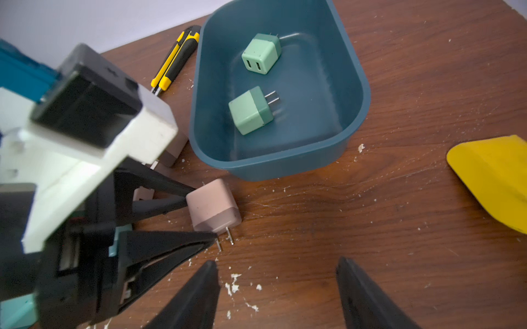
Prompt: Would you mind estimating how wide the teal-blue cube-shaped plastic plug at (260, 55) is in centimetres?
Response: 4.5

